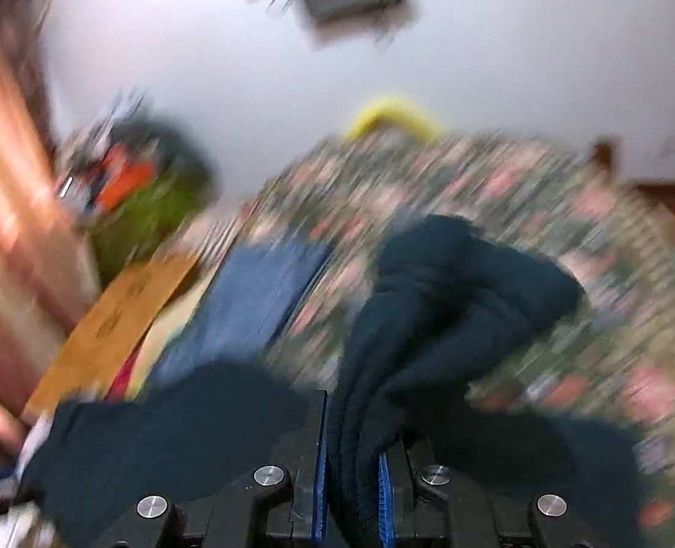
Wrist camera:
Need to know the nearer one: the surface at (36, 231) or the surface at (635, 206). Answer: The surface at (635, 206).
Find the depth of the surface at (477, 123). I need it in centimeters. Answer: Around 138.0 cm.
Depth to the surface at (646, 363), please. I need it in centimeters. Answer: Around 24.9 cm.
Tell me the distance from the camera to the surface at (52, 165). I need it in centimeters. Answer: Around 156.4 cm.
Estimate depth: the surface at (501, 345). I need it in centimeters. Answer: Around 9.1 cm.
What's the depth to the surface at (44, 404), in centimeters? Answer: Around 62.0 cm.
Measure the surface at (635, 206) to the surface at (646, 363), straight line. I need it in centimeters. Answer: Around 24.6 cm.
